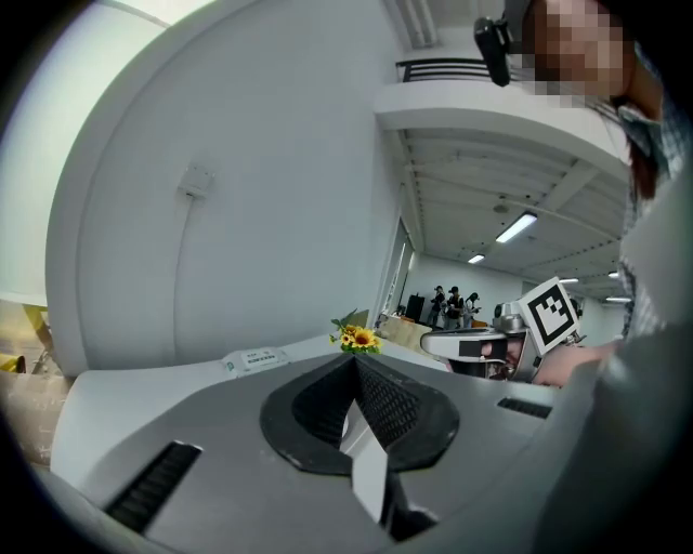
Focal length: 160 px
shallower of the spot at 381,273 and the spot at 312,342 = the spot at 312,342
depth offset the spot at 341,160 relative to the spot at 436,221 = -7.6 ft
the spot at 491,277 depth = 13.2 ft
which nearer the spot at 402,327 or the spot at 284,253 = the spot at 284,253
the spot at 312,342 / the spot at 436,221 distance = 11.5 ft
